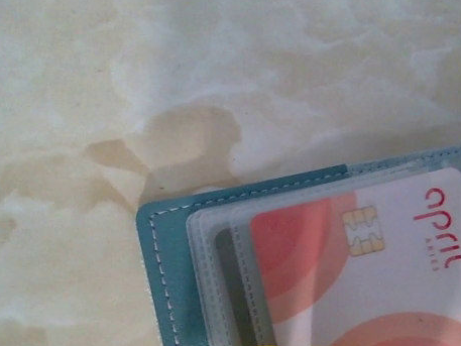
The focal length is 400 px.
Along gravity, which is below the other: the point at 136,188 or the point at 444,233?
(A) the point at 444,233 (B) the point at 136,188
B
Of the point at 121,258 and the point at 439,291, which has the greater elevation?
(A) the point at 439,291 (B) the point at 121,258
A
